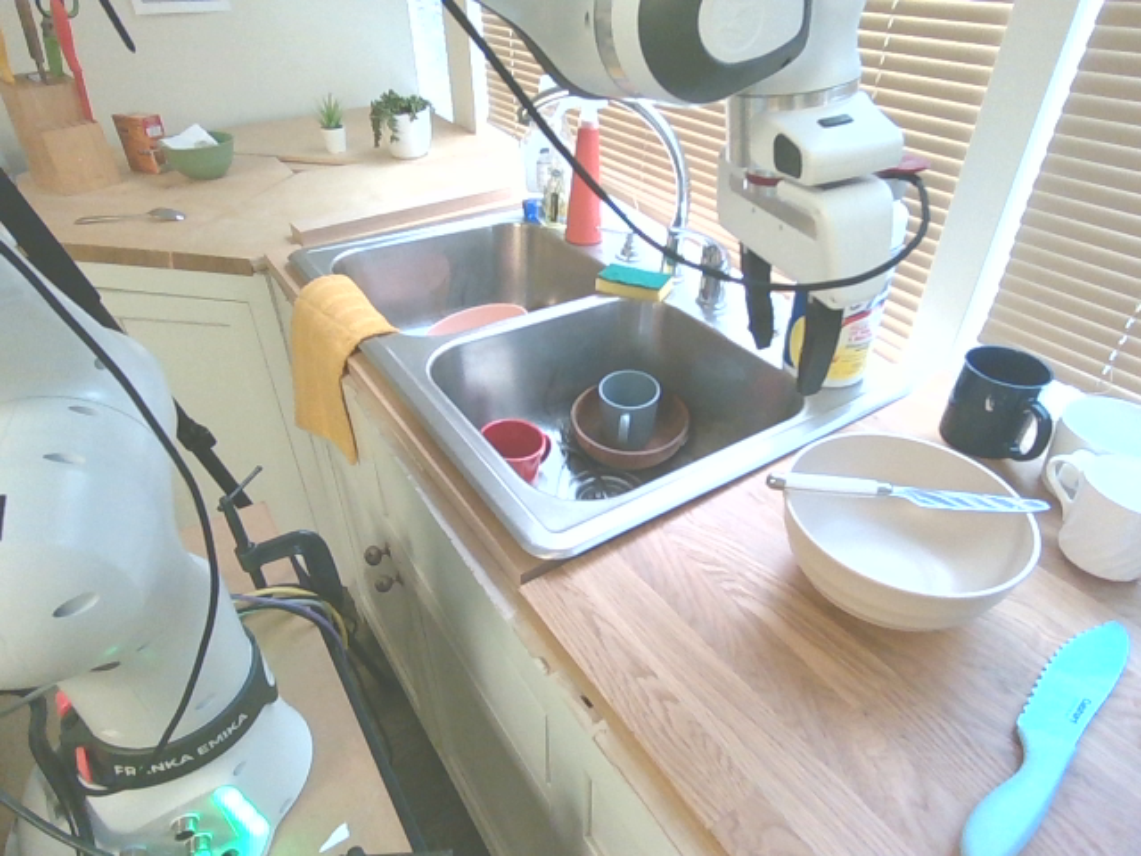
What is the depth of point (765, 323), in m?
0.609
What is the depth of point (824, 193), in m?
0.423
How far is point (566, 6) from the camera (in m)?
0.430
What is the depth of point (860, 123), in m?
0.425
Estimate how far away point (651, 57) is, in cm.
37.8
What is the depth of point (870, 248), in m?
0.433
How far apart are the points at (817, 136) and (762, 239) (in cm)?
11.7
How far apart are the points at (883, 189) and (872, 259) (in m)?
0.041
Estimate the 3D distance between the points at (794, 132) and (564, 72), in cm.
15.8
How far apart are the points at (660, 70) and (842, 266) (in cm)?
16.2
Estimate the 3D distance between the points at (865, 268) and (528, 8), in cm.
26.7
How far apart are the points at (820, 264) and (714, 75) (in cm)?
14.2
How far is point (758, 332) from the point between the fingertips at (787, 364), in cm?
4.3
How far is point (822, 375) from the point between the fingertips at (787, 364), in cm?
5.2
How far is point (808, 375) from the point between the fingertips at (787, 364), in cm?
5.5
